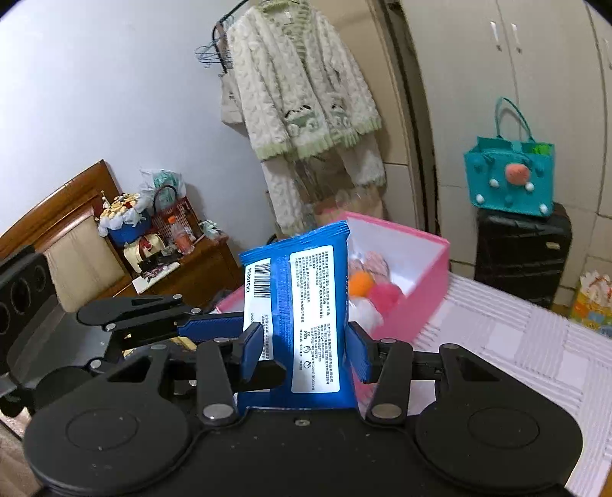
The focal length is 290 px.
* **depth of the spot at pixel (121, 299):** 7.1 inches
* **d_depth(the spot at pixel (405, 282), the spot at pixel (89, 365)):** 13.4 inches
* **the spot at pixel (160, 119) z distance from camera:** 44.8 inches
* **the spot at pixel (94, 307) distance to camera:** 6.5 inches
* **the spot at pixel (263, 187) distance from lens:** 64.3 inches
